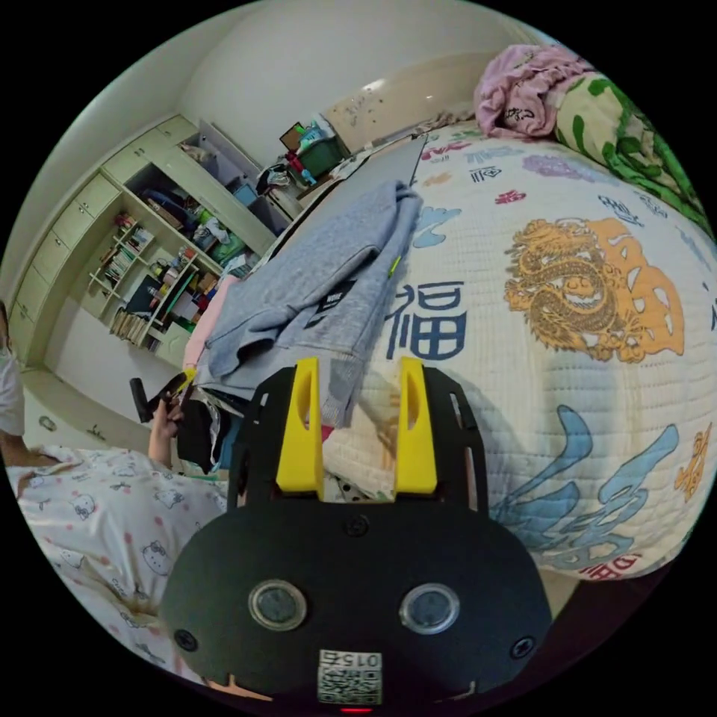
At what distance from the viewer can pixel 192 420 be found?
0.787 meters

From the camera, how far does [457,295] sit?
0.605ft

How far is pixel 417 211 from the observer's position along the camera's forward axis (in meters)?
0.283

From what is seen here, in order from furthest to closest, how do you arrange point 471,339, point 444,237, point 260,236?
point 260,236 → point 444,237 → point 471,339

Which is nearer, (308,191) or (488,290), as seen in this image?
(488,290)

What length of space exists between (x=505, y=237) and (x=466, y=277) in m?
0.078

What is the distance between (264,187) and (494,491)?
2.833m

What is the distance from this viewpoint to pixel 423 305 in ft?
0.655

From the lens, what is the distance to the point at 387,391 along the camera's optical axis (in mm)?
181

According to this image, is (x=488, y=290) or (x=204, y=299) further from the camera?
(x=204, y=299)

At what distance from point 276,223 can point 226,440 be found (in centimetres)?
317.0

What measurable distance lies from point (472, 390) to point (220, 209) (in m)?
3.051

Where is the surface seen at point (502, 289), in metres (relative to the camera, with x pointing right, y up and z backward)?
(0.131, 0.069, -0.161)

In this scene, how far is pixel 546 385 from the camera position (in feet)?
0.375

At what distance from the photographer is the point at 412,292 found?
0.703 ft

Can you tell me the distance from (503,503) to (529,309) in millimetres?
150

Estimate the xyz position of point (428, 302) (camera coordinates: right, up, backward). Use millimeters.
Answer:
(69, 62, -198)

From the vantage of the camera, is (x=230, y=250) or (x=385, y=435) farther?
(x=230, y=250)

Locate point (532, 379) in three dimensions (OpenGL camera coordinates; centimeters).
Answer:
(12.4, -1.0, -12.2)

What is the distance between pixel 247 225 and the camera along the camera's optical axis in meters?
2.135

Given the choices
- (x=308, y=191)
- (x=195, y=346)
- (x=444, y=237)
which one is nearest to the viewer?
(x=444, y=237)

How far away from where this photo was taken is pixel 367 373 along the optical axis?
197 millimetres

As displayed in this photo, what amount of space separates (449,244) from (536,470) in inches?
9.62
